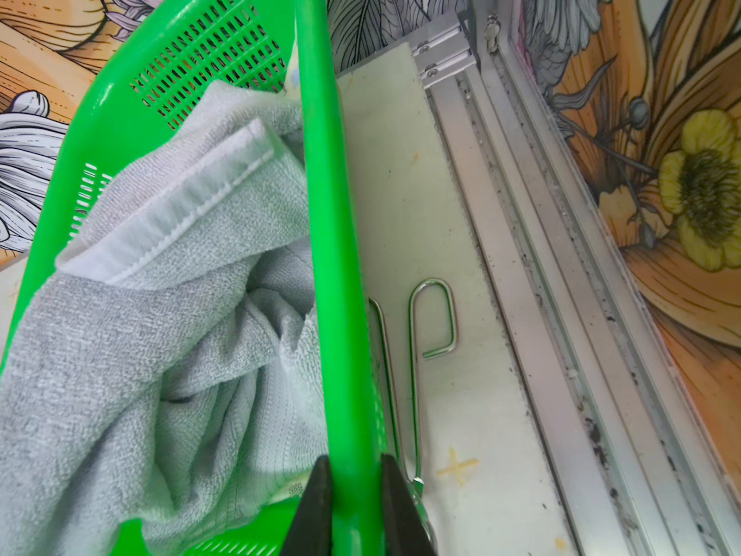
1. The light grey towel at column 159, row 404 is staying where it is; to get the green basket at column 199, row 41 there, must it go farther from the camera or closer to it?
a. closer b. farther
a. closer
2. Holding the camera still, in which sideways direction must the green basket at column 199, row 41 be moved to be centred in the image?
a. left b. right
b. right
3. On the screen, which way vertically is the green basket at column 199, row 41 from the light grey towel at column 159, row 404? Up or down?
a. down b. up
b. up
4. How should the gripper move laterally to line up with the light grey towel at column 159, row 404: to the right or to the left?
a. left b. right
a. left
